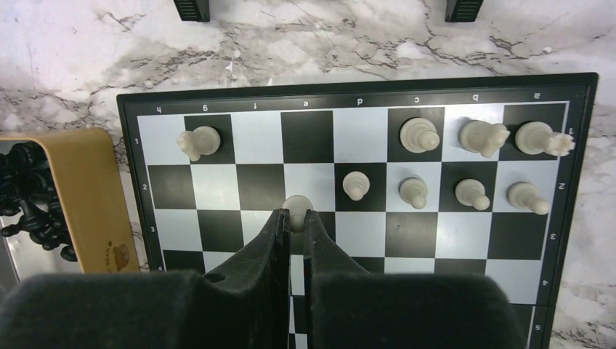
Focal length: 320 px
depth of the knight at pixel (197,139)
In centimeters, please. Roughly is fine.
18 cm
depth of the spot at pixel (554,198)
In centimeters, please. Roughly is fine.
18 cm
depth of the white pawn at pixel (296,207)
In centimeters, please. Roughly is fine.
16 cm
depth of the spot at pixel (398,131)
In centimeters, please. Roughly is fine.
18 cm
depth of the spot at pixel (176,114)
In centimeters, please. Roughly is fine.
20 cm
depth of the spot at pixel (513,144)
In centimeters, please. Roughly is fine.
18 cm
